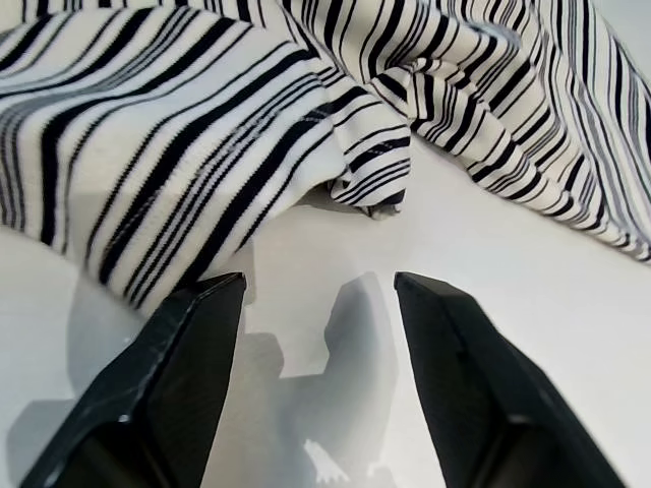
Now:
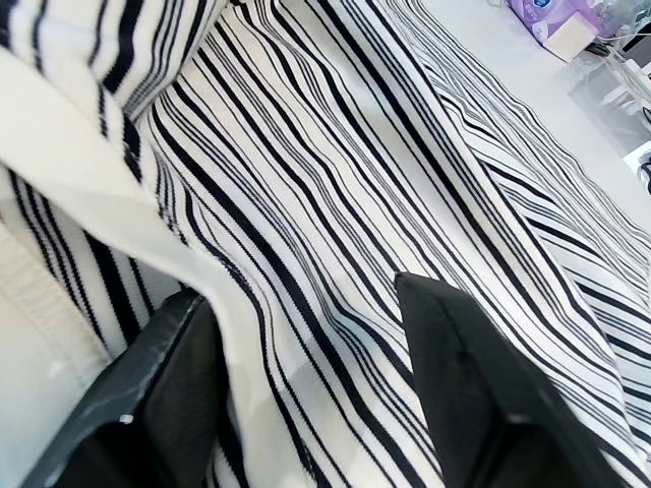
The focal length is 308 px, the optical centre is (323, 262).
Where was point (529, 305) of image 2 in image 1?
out of view
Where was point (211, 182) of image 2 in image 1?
moved
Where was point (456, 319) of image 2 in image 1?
on the gripper
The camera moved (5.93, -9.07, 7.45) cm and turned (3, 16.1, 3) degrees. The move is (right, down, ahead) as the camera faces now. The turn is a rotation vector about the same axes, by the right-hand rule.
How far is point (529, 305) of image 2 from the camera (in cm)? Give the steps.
Same point in image 1: out of view, so can't triangulate
Estimated depth ~ 16.9 cm
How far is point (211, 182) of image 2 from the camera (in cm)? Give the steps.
Same point in image 1: it moved, so can't triangulate
Estimated depth ~ 12.2 cm
